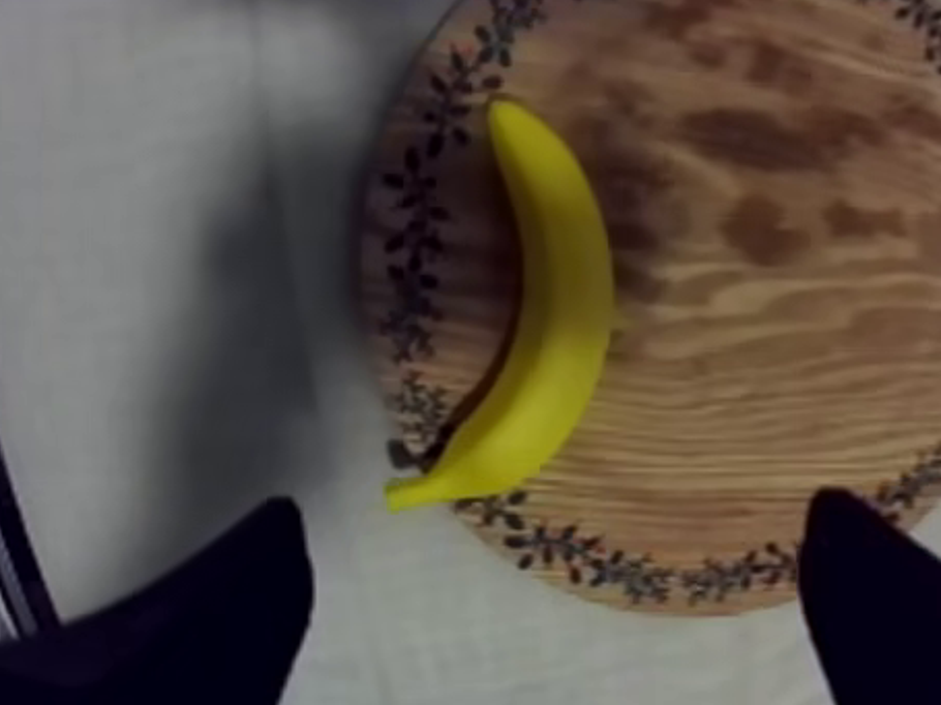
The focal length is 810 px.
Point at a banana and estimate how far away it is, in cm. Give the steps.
Pixel: (513, 431)
Endpoints: (477, 494), (568, 150)
Size in pixels = √((568 − 477)² + (494 − 150)²) = 356 px
Real size ≈ 12.1 cm
Distance from the camera = focal length × real size / size in pixels = 810 × 12.1 / 356 = 27.5 cm
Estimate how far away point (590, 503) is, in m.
0.314
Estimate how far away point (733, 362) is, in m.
0.321
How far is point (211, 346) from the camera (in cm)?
27.3
